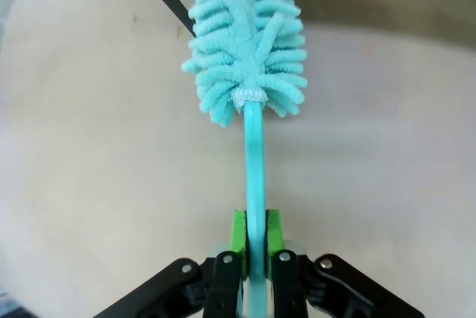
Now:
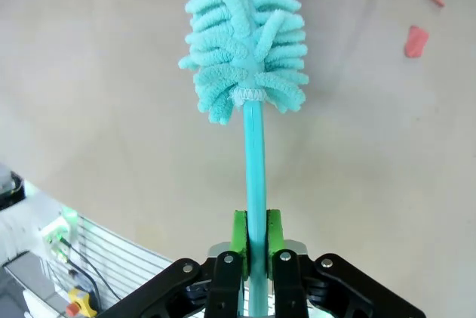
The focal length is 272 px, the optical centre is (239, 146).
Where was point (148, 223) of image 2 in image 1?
out of view
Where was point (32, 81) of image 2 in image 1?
[118, 234]
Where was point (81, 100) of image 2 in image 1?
hidden
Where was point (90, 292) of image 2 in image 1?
out of view
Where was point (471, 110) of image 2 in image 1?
out of view
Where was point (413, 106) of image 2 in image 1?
out of view
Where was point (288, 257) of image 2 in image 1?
on the gripper
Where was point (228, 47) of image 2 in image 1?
moved
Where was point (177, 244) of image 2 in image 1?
out of view
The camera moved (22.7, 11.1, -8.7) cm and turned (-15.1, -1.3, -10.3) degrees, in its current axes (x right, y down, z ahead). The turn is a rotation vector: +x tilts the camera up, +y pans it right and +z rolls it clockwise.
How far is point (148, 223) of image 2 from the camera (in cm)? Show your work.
Match in image 1: out of view, so can't triangulate
Depth by eye ~ 35.5 cm
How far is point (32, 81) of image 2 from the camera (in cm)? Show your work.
Match in image 1: (118, 234)
Lens distortion: too large to triangulate
Depth by eye ~ 36.2 cm
